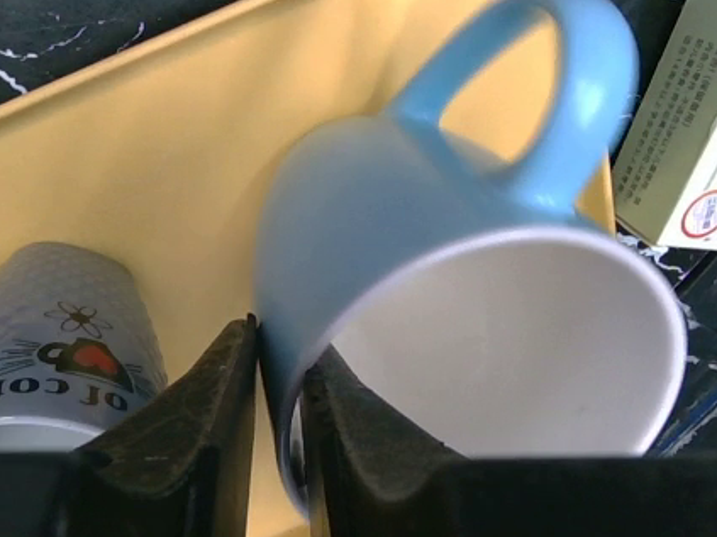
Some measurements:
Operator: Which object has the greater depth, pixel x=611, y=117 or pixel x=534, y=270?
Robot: pixel x=534, y=270
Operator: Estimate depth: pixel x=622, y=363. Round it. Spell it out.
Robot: fifteen centimetres
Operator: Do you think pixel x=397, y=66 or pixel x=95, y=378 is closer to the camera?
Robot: pixel x=95, y=378
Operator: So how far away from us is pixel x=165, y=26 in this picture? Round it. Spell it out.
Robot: eighteen centimetres
